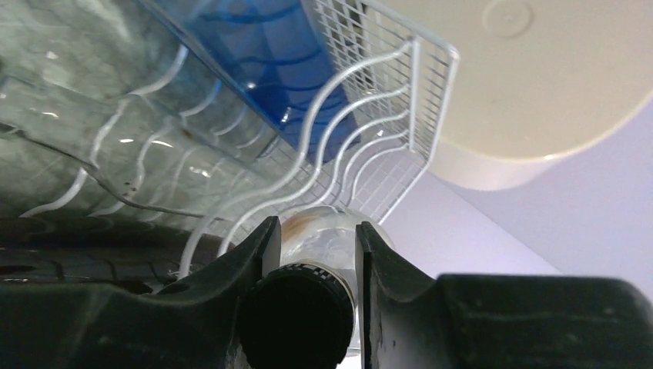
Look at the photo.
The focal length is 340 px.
Input: Point 349,153 — depth? [millimeters]
Output: 353
Input: Point 445,38 to point 18,280, how far? [millimeters]
Output: 327
Input: What distance separates point 296,36 from the camera? [millimeters]
Output: 203
Input: please estimate depth for point 239,306
[millimeters]
Output: 82
